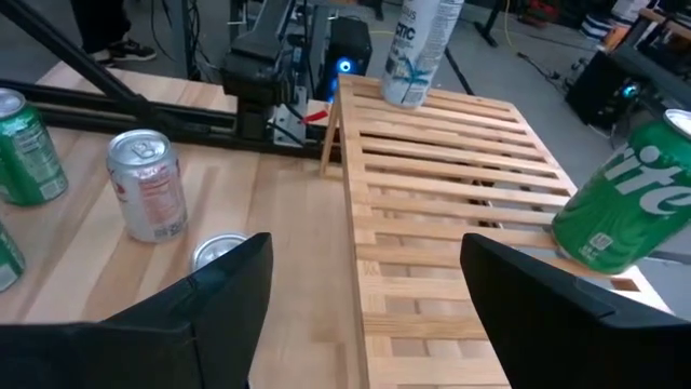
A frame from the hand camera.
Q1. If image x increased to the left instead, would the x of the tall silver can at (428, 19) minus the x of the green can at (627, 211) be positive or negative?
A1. positive

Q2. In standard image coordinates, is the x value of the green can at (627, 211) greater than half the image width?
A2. yes

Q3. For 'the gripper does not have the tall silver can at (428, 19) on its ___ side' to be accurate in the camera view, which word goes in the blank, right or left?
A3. left

